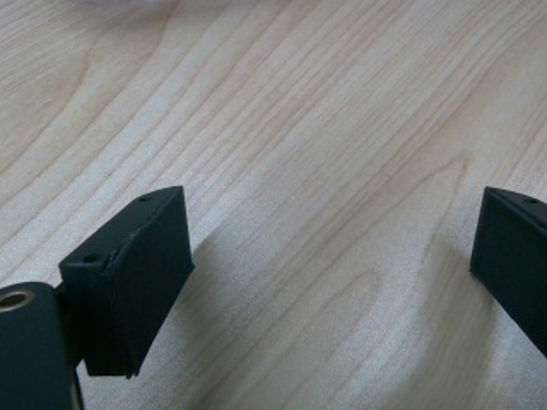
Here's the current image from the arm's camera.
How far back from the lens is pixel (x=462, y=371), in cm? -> Around 8.8 centimetres.
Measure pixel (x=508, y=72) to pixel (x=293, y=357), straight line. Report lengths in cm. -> Around 12.4 centimetres.
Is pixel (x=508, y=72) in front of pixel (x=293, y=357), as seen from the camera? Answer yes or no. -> No.
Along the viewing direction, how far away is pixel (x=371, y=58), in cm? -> Around 13.5 centimetres.
